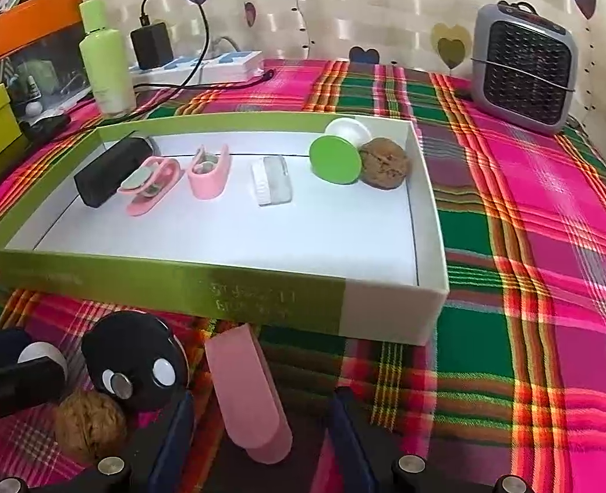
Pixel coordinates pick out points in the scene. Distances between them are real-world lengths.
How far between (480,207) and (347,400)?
16.7 cm

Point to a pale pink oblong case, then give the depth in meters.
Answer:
(248, 393), 0.105 meters

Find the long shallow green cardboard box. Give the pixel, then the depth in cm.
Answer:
[173, 282], 13.7 cm

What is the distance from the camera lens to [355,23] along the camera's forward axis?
17.98 inches

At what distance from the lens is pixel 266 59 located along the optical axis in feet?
1.631

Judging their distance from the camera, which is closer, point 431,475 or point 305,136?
point 431,475

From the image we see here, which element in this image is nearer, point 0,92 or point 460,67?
point 0,92

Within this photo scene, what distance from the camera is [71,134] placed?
0.338m

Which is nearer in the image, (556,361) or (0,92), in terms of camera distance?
(556,361)

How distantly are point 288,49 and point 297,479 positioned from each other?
565mm

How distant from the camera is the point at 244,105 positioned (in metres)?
0.341

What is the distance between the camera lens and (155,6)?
19.31 inches

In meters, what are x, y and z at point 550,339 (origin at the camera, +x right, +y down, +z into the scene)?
(0.123, 0.038, 0.140)

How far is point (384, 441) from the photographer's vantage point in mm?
82

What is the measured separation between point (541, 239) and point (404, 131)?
112 millimetres

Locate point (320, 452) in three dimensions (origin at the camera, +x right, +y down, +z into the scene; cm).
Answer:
(0.8, 7.1, 11.0)

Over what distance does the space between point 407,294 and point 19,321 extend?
0.198 meters

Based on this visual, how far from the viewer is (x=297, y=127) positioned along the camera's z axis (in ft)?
0.774

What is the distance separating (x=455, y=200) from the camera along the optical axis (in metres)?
0.217
